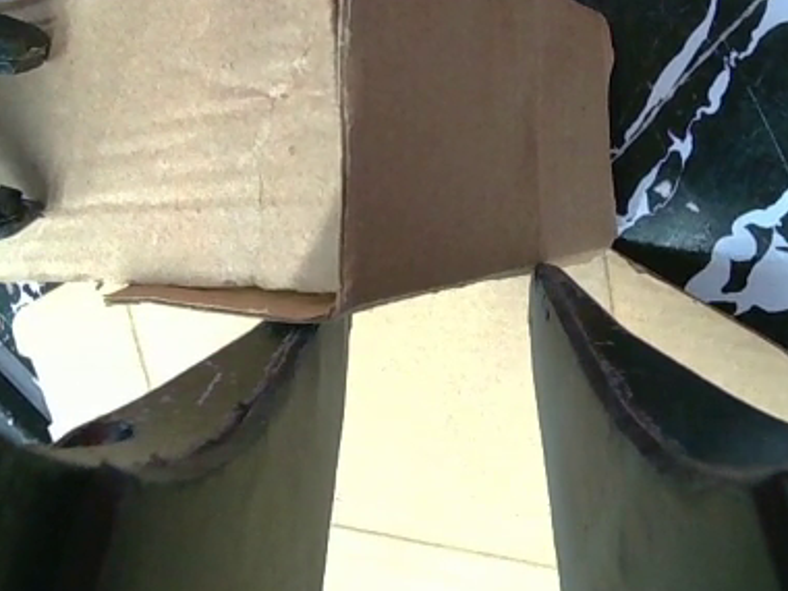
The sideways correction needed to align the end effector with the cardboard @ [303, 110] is 2 centimeters left.
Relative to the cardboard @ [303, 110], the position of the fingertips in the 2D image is lower.
